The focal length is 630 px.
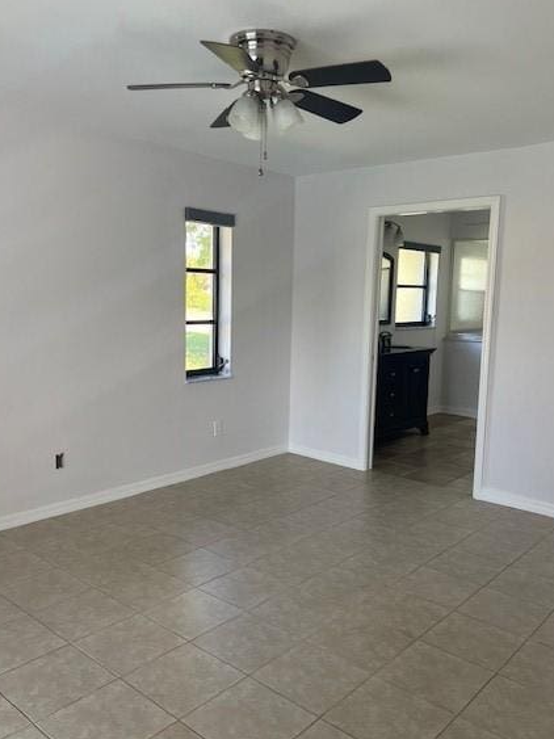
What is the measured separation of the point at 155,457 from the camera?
4608 millimetres

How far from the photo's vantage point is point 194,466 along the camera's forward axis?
4.90 meters

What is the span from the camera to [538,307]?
416 cm

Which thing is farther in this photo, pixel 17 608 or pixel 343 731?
pixel 17 608

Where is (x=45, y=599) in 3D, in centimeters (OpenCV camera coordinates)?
(-108, 107, 295)

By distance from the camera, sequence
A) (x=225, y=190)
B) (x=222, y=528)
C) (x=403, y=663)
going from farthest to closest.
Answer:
(x=225, y=190) → (x=222, y=528) → (x=403, y=663)

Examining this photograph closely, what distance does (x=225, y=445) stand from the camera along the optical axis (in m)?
5.14

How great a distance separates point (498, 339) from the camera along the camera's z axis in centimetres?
435

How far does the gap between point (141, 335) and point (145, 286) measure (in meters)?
0.34

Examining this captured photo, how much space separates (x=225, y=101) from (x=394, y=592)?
2.66 meters

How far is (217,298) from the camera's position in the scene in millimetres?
5048

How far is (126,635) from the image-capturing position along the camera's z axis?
2658 mm

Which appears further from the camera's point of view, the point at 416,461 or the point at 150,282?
the point at 416,461

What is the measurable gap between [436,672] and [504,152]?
10.8ft

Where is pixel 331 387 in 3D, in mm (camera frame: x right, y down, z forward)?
(465, 156, 5390)

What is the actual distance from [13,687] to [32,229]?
2499 millimetres

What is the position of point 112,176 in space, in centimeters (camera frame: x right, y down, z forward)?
(-108, -126, 412)

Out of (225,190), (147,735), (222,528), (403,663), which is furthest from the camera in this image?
(225,190)

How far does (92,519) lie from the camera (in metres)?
3.97

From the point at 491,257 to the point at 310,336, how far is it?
1.74 meters

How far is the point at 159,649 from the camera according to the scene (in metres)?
2.57

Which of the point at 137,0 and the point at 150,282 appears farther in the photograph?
the point at 150,282

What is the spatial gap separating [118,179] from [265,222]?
143 centimetres
